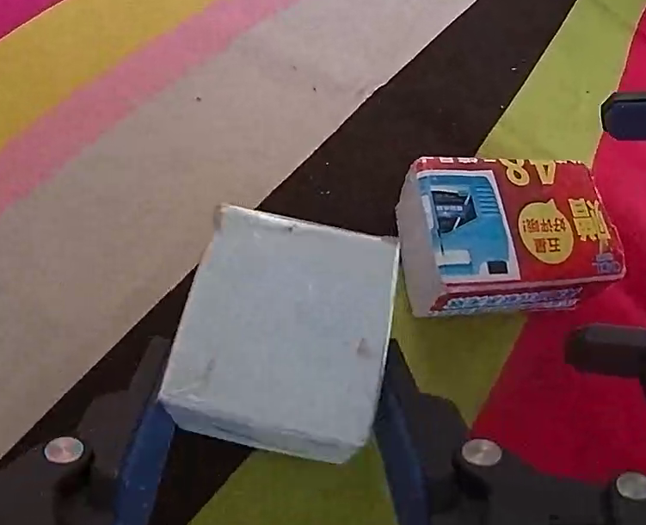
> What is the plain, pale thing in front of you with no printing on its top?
A white box
> Relative to point (484, 417), how far back does point (446, 134) sit?
5 cm
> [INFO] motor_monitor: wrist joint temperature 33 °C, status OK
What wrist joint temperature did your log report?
33 °C
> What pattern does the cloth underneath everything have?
It has broad diagonal bands in several bright and neutral colours.
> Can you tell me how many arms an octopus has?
An octopus has eight arms.
> For my depth test, please say which of point (212, 272) and point (22, 279) is the farther object.
point (22, 279)
> I'd like the distance from the camera to the white box @ (286, 330).
10 cm
> What depth does the camera see the red tissue pack @ (512, 237) at?
13 cm
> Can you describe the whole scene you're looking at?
A plain white box sits between two dark gripper fingers near the bottom of the view. To its right is a red printed package with yellow lettering and a blue picture. Both are on a colourful striped cloth.
